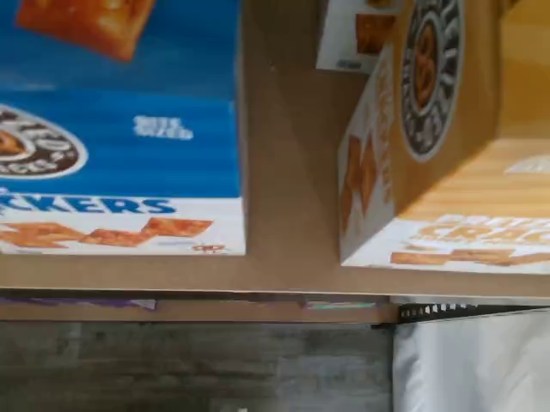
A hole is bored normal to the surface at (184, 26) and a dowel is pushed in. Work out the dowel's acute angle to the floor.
around 78 degrees
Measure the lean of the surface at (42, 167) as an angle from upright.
around 5 degrees
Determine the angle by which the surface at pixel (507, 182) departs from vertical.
around 1 degree
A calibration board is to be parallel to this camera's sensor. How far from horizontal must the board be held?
around 13 degrees
